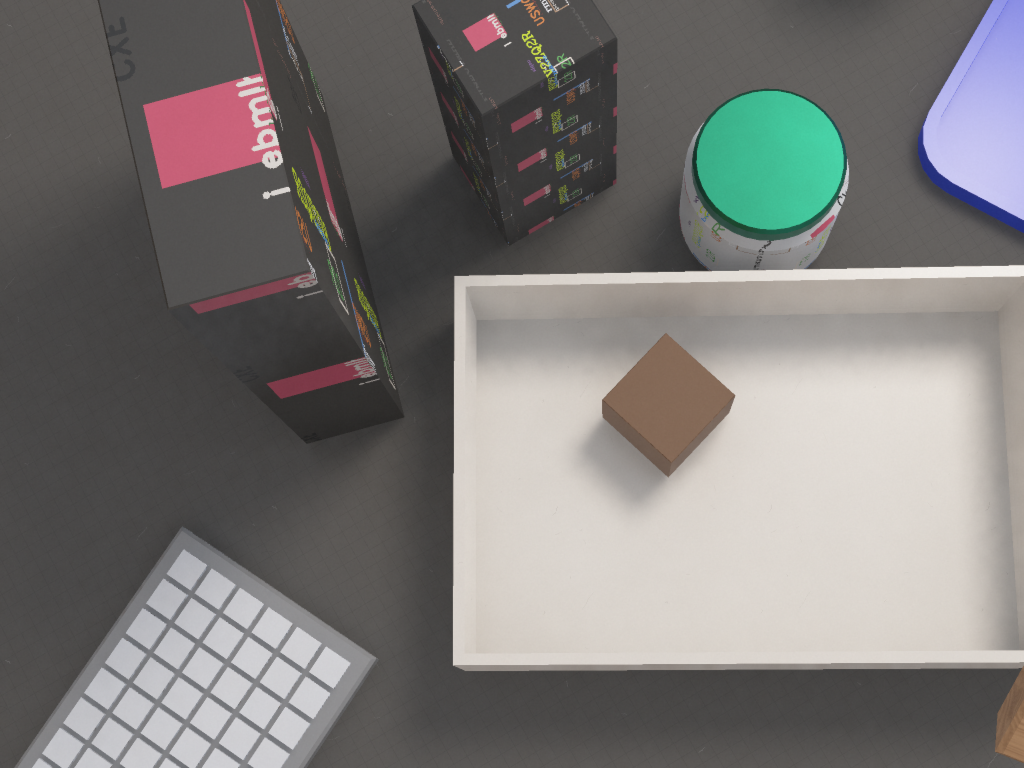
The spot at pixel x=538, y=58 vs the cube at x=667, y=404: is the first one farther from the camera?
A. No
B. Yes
A
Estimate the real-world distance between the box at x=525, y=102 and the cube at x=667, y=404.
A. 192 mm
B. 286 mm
A
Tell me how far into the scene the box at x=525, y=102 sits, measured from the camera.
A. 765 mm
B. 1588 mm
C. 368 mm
A
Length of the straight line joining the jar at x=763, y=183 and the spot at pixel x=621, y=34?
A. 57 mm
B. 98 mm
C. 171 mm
C
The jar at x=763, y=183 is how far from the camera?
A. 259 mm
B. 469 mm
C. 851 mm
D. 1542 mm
C
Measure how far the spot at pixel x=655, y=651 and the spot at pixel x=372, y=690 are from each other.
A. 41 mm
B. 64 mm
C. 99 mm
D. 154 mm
D
